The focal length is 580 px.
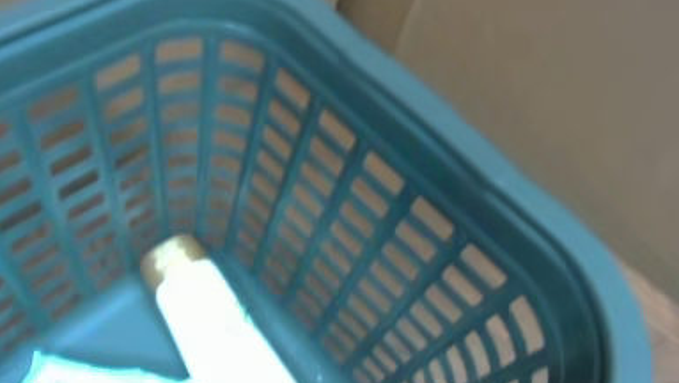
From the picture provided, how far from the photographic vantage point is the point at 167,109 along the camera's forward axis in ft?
1.094

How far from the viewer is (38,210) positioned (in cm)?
31.9

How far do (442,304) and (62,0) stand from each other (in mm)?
238

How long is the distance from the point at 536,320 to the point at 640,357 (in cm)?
5.0

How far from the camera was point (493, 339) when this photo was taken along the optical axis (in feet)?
0.956

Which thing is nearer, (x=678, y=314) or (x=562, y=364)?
(x=562, y=364)

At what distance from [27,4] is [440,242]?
0.723 ft

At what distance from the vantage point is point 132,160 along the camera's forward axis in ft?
1.131

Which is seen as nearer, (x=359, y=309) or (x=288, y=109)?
(x=288, y=109)

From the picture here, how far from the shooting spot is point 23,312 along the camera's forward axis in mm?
370

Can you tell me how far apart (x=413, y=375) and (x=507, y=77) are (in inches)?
14.83

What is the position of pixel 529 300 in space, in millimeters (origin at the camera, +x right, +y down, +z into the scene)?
(88, 50, 263)

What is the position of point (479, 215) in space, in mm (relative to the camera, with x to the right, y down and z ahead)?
(64, 11, 263)

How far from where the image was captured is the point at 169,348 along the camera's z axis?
42.7 cm

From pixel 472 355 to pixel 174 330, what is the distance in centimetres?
21.9

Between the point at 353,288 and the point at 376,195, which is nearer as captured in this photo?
the point at 376,195

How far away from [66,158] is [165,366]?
0.606 ft

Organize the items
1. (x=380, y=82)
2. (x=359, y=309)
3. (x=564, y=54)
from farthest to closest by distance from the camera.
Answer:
1. (x=564, y=54)
2. (x=359, y=309)
3. (x=380, y=82)

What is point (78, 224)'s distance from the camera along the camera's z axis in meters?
0.351

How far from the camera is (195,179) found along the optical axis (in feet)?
1.293

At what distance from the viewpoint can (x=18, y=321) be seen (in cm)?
37.1

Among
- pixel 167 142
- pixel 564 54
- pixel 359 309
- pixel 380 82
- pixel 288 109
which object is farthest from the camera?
pixel 564 54

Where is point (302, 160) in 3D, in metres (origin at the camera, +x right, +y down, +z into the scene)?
(-0.022, -0.018, 0.338)
